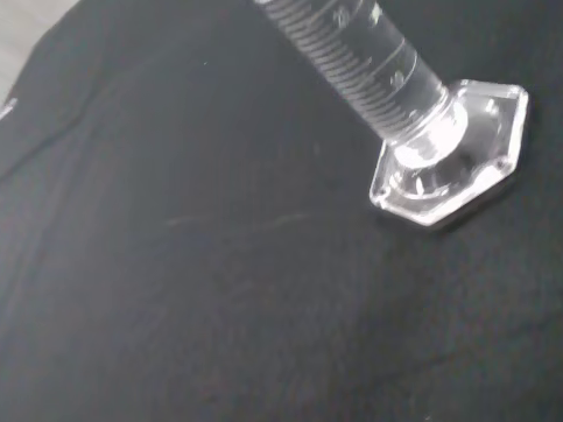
Question: Which is nearest the camera out of the spot at (x=96, y=188) and the spot at (x=454, y=199)?
Answer: The closer one is the spot at (x=454, y=199).

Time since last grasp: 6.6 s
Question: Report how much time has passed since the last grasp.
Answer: It has been 6.6 seconds since the last grasp.

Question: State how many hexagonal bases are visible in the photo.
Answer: There is one hexagonal base.

Question: Where along the depth axis is the spot at (x=465, y=155), counting from the camera? I need it in inches.
Answer: Estimated at 9.3 inches.

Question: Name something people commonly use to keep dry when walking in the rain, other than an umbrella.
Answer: People commonly wear a raincoat to keep dry in the rain.

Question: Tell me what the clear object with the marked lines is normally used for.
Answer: Measuring liquid volumes

Question: Compute the depth of the cylinder located at (x=366, y=64) in camera coordinates. I need it in inches.
Answer: Roughly 8.4 inches.

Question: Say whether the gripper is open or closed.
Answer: Can't tell, no gripper visible

Question: What's the distance from my viewpoint to the spot at (x=392, y=352)? I need it in inches.
Answer: That's 8.6 inches.

